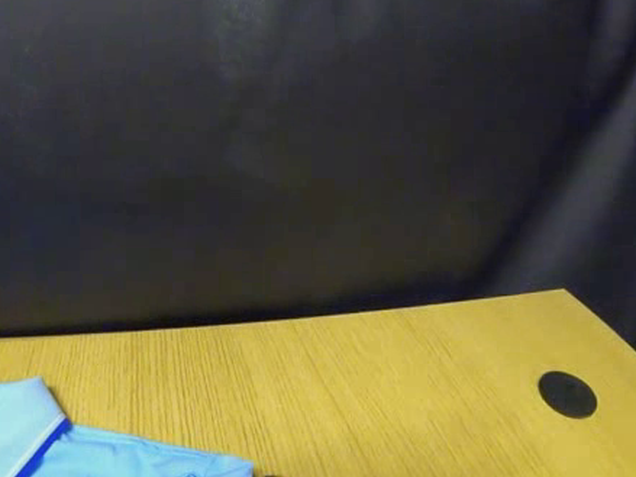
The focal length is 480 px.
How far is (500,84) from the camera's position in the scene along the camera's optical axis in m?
0.363

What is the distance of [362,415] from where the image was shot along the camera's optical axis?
0.856ft

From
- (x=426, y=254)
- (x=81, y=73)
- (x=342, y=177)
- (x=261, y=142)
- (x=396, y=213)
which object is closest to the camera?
(x=81, y=73)

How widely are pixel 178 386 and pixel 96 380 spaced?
0.054m

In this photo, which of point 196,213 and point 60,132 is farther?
point 196,213

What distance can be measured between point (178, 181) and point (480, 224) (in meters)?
0.280

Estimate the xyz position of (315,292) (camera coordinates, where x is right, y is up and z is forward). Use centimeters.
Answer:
(-0.2, -4.7, 36.2)

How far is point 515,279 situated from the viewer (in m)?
0.495

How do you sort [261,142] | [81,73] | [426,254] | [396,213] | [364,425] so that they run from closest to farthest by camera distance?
[81,73], [364,425], [261,142], [396,213], [426,254]

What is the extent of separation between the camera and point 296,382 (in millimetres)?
282

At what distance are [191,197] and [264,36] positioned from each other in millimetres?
125

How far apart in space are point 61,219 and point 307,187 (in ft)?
0.537

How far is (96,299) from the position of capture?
0.929 ft

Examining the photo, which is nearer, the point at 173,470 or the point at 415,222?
the point at 173,470

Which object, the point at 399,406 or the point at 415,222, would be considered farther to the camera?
the point at 415,222

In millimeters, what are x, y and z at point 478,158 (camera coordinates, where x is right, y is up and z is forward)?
(144, 79, 383)

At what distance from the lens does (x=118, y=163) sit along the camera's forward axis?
253 millimetres

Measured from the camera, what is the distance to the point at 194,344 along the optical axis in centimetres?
30.3

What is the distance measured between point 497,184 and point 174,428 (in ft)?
1.159

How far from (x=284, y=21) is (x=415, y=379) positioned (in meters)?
0.271

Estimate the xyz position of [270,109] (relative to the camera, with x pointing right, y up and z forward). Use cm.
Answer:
(-2.5, 9.2, 28.2)

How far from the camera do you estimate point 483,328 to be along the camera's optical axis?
372 millimetres

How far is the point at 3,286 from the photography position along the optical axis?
9.77 inches
